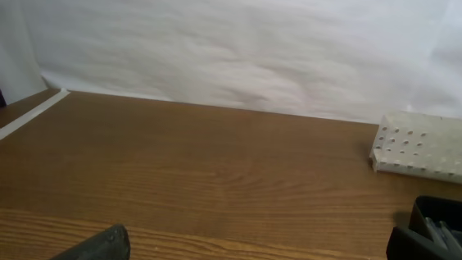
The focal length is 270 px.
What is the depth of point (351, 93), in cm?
59.7
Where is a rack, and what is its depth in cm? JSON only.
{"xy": [434, 148], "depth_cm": 43.8}
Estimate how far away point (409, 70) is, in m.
0.562
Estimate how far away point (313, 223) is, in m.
0.342
